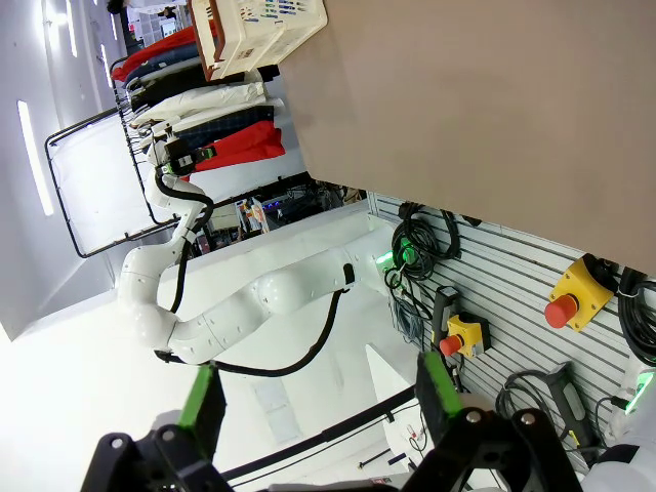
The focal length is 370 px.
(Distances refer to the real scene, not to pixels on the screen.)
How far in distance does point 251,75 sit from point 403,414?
70.42 inches

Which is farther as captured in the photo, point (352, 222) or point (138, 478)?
point (352, 222)

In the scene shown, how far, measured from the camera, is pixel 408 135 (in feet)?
1.748

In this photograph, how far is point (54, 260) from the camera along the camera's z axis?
2530 millimetres

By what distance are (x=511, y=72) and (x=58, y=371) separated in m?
2.329

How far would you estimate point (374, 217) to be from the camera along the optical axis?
42.18 inches

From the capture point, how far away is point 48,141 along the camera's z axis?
7.135 ft

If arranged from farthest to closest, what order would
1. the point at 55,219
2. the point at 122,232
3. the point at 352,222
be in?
the point at 55,219
the point at 122,232
the point at 352,222

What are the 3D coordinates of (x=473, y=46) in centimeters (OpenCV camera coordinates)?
(15.9, -22.7, 33.9)

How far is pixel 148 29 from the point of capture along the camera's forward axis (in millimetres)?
6069

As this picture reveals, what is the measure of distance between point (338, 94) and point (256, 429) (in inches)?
76.30

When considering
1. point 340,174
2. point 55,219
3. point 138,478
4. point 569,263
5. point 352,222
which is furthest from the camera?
point 55,219

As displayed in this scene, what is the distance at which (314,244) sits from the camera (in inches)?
82.10

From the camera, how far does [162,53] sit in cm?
164.8

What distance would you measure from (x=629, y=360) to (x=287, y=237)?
1790 millimetres

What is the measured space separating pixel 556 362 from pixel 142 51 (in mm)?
2205

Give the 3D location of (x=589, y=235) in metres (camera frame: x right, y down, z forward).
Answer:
(0.254, -0.018, 0.294)

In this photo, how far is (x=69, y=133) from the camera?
2.194 m

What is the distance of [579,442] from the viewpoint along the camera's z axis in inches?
19.06

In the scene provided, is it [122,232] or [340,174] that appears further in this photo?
[122,232]

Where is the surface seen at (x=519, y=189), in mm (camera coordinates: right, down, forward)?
(212, -71, 367)

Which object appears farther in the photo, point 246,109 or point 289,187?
point 289,187

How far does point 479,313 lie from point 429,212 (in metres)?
0.248
